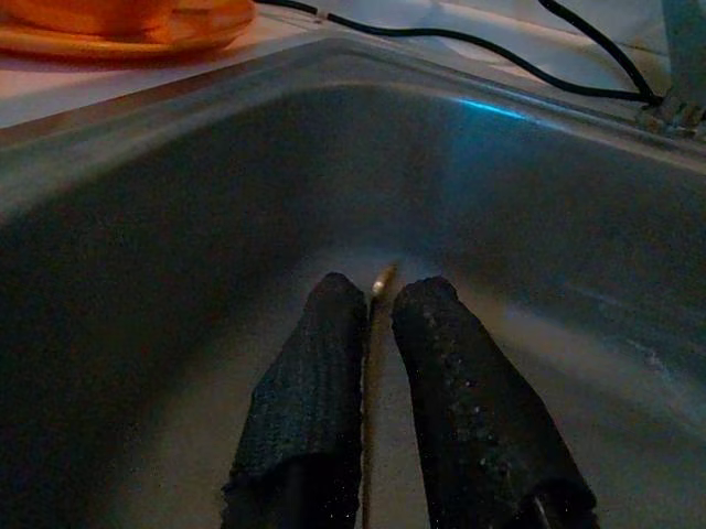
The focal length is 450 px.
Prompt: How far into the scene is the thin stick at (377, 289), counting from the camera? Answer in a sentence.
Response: The scene depth at the thin stick at (377, 289) is 344 mm.

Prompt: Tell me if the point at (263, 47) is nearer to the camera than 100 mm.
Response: nope

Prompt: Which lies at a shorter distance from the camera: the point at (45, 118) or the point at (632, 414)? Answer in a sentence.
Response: Checking the point at (45, 118) against the point at (632, 414), the one with less depth is the point at (45, 118).

